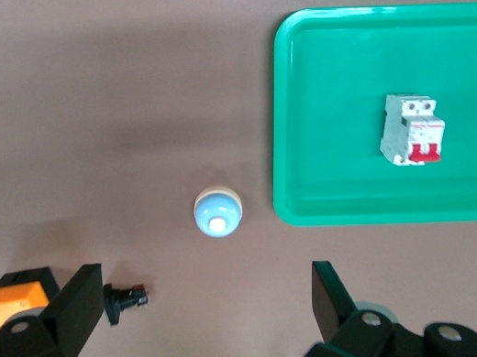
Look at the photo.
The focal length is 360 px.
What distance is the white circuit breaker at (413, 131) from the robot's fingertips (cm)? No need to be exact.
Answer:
30
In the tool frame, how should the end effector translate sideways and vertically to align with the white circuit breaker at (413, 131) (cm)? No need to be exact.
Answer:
20 right and 4 up
